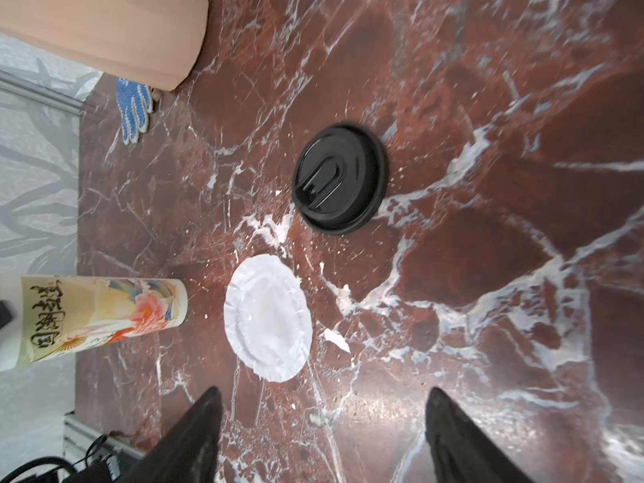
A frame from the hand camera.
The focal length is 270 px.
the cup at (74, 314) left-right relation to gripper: left
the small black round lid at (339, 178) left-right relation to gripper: right
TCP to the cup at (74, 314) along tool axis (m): 0.141
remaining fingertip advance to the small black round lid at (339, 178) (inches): 6.0
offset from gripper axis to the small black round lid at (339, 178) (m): 0.013 to the right; 0.034 up
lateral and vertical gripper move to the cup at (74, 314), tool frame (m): 0.241 to the left; 0.087 down
